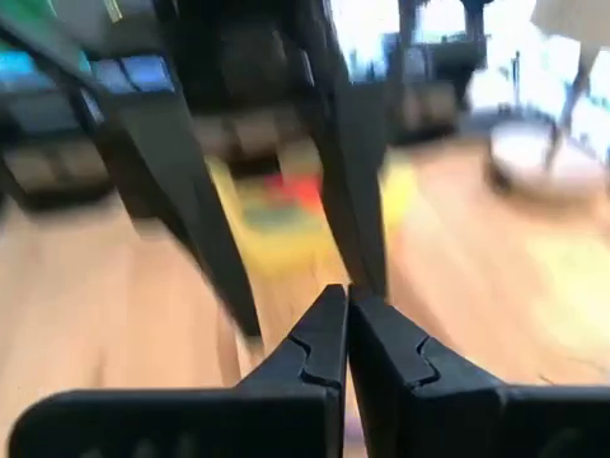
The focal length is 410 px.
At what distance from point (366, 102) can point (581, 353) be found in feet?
1.059

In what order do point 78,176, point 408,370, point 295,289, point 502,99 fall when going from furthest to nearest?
point 502,99
point 295,289
point 78,176
point 408,370

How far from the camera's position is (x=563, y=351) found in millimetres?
336

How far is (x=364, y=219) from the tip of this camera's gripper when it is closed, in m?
0.028

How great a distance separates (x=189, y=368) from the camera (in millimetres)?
322

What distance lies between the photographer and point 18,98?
12.7 centimetres

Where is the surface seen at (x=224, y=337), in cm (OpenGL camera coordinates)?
(-6.7, -9.1, -34.4)

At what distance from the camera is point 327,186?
15.6 centimetres

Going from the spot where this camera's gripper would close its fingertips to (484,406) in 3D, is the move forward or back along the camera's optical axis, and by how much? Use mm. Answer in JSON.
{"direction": "back", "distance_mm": 72}

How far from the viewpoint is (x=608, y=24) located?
0.344 m

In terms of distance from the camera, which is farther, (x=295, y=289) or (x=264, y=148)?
(x=295, y=289)

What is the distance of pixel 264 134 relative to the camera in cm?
15.6

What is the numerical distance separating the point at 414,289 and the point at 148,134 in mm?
314

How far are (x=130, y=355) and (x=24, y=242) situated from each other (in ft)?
0.652

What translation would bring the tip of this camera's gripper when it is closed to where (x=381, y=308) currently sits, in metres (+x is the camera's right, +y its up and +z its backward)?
(0.004, 0.002, 0.022)

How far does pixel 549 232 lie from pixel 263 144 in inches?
16.14

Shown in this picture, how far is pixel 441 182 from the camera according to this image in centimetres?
51.7

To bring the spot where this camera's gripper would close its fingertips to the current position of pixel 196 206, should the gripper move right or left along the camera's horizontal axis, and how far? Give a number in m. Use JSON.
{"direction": "left", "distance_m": 0.044}

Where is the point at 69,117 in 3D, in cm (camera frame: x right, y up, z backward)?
(-7.7, 3.6, -13.4)

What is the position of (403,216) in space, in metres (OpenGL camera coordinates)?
(0.112, 0.014, -0.466)

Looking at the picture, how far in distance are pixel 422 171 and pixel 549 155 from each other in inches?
5.91

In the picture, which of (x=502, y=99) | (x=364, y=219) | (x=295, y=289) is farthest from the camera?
(x=502, y=99)

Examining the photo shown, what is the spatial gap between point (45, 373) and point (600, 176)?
23.60 inches

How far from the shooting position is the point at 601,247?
1.415 ft

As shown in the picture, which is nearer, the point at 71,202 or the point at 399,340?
the point at 399,340

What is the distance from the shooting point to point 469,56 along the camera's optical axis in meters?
0.160
